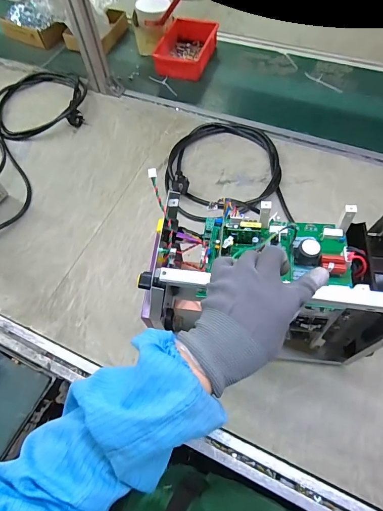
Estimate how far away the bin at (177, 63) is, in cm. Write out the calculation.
Opposite edges: (154, 49), (215, 49)
True span ≈ 17.1 cm
Span in pixels = 215 − 154 = 61 px
Focal length ≈ 330 px
Depth = focal length × true span / span in pixels = 330 × 17.1 / 61 = 92.5 cm
